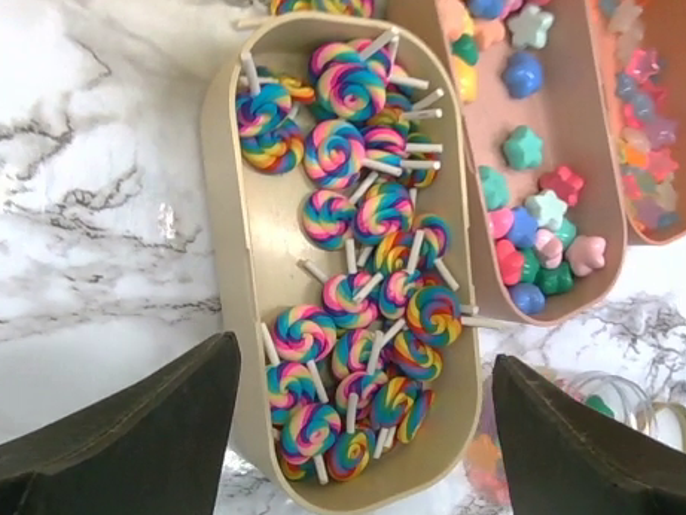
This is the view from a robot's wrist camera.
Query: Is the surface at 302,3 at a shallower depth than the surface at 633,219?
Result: yes
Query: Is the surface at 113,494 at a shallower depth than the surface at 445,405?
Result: yes
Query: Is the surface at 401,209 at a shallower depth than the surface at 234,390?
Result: no
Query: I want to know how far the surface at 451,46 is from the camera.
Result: Maybe 26.9 cm.
